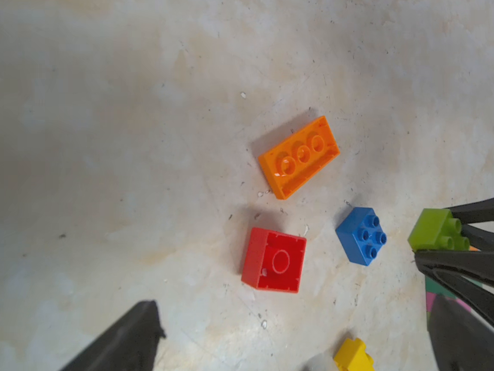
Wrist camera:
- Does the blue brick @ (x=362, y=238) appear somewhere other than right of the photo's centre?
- No.
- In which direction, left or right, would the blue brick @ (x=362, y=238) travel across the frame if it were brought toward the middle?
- Left.
